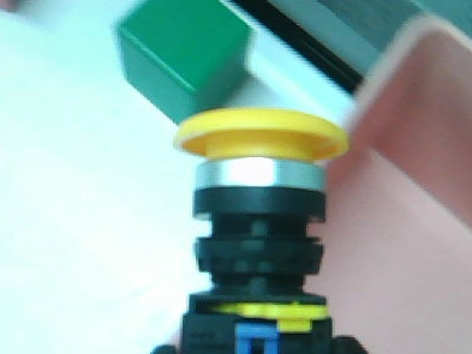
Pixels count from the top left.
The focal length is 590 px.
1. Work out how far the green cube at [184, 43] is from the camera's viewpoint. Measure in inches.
10.8 inches
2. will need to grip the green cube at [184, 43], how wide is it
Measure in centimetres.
6.3 centimetres
